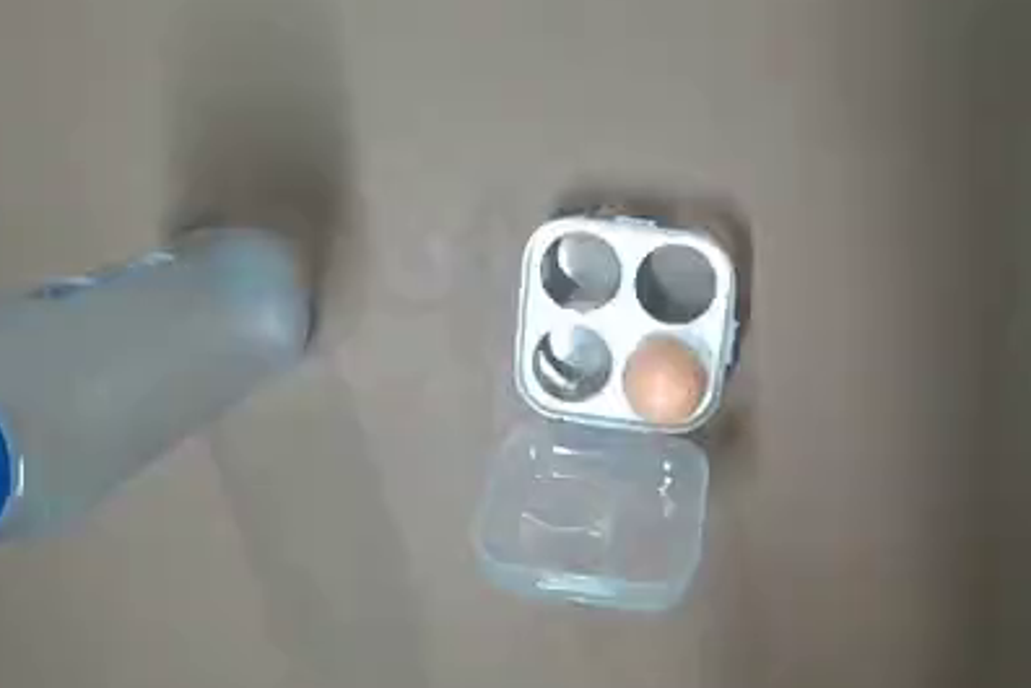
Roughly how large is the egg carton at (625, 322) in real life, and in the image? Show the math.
Real span: about 10.9 cm
Edges: (520, 312), (737, 334)
Apparent span = sqrt((737 - 520)^2 + (334 - 312)^2) = 218 px
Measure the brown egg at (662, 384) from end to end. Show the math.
Real span: about 4.2 cm
Edges: (645, 419), (684, 342)
Apparent span = sqrt((684 - 645)^2 + (419 - 342)^2) = 86 px
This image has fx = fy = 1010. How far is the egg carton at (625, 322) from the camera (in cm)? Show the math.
Distance from the camera = focal length * real span / apparent span = 1010 * 10.9 / 218 = 50.5 cm
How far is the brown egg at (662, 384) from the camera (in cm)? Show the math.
Distance from the camera = focal length * real span / apparent span = 1010 * 4.2 / 86 = 49.3 cm
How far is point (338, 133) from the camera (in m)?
0.52
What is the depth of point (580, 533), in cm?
48.1
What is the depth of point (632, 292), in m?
0.50
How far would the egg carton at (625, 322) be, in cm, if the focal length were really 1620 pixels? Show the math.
Distance from the camera = focal length * real span / apparent span = 1620 * 10.9 / 218 = 81.0 cm
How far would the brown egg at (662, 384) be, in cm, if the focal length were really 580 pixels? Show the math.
Distance from the camera = focal length * real span / apparent span = 580 * 4.2 / 86 = 28.3 cm
